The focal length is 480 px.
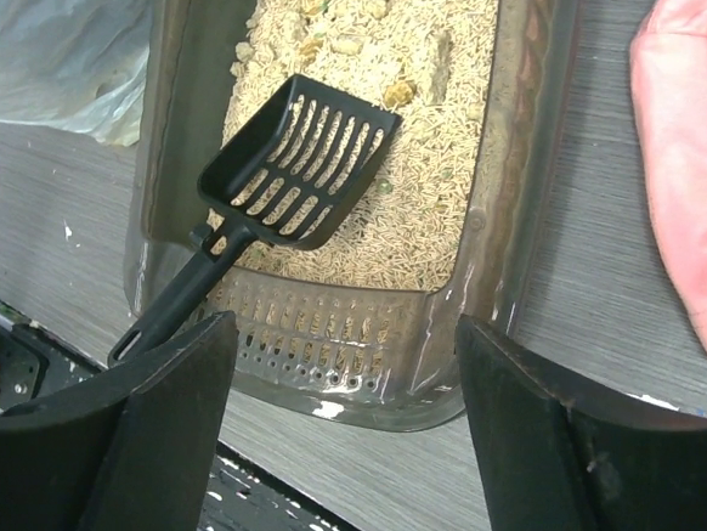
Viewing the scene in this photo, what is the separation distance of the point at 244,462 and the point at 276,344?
0.15 meters

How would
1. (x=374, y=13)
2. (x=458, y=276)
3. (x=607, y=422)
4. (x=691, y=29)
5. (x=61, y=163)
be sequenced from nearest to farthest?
(x=607, y=422)
(x=458, y=276)
(x=691, y=29)
(x=374, y=13)
(x=61, y=163)

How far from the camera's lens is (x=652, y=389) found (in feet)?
0.84

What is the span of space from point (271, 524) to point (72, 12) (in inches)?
14.81

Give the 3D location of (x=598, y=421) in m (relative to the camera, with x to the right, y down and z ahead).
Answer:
(0.034, 0.022, 0.066)

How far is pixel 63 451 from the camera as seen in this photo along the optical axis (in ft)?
0.20

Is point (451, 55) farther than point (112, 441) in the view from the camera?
Yes

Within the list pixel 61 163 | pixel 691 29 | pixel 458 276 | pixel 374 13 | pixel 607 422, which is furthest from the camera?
pixel 61 163

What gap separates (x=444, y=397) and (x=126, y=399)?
16.7cm

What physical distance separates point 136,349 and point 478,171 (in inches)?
8.18

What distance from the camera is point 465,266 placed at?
0.21 meters

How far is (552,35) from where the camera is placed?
217mm

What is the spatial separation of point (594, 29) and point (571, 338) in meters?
0.18

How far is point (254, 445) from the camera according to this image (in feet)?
1.18

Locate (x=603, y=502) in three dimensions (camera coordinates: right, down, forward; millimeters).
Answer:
(35, 33, 65)

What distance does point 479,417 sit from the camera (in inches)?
4.91

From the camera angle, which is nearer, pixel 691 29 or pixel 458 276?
pixel 458 276

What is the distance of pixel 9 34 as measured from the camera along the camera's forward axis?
0.29m

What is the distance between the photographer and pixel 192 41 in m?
0.33

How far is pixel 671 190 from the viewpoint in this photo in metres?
0.25

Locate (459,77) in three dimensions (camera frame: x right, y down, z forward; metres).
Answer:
(0.065, -0.115, 0.290)

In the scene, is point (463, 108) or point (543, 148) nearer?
point (543, 148)

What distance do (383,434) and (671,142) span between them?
23.9 cm
